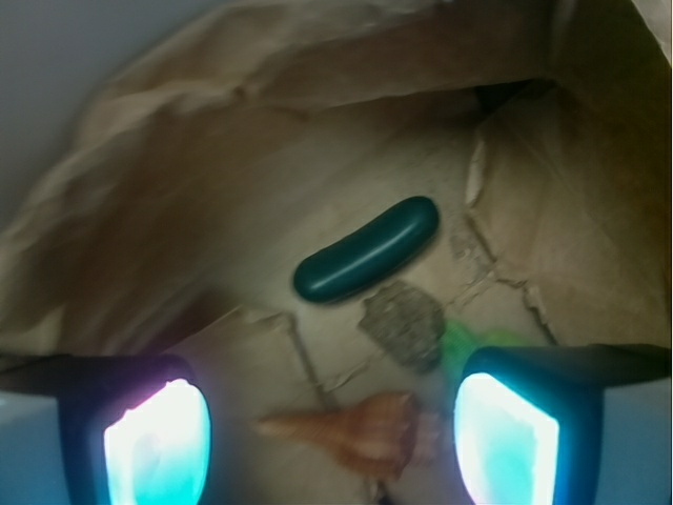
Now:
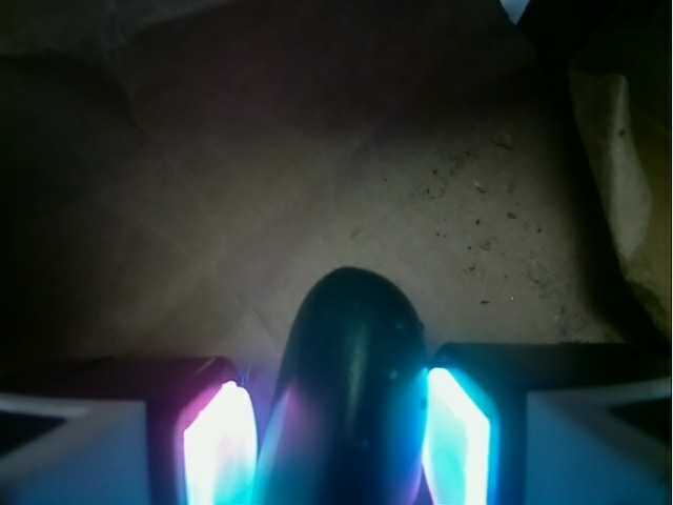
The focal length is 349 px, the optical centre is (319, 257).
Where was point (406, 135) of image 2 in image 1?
[408, 135]
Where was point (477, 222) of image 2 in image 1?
[429, 181]
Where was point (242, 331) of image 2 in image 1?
[325, 209]
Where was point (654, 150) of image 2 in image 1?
[520, 162]
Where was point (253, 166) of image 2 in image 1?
[340, 141]
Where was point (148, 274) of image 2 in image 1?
[294, 180]
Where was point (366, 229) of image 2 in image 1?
[382, 176]
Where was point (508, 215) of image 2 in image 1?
[443, 180]
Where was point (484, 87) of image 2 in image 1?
[450, 117]
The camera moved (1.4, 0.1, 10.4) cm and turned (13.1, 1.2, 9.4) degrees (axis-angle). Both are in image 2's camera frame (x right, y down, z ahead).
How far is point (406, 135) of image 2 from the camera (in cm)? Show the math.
Match in image 1: (408, 135)
Lens distortion: small
With the camera's turn undone = (408, 135) rotated by (-13.1, -1.2, -9.4) degrees = (382, 208)
Shift in y = 208 − 135 = 73 px
Pixels from centre = 208 − 257 = -49 px
Depth = (focal length × move down − pixels from centre × move ahead) ÷ shift = (349 × 0.1 − (-49) × 10.4) ÷ 73 = (34.9 − (-509.6)) ÷ 73 = 544.5 ÷ 73 = 7.5 cm
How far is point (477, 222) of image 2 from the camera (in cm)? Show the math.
Match in image 1: (429, 181)
Lens distortion: small
With the camera's turn undone = (429, 181) rotated by (-13.1, -1.2, -9.4) degrees = (411, 246)
Shift in x = 411 − 477 = -66 px
Pixels from centre = 411 − 319 = 92 px
Depth = (focal length × move right − pixels from centre × move ahead) ÷ shift = (349 × 1.4 − 92 × 10.4) ÷ (-66) = (488.6 − 956.8) ÷ (-66) = -468.2 ÷ (-66) = 7.1 cm
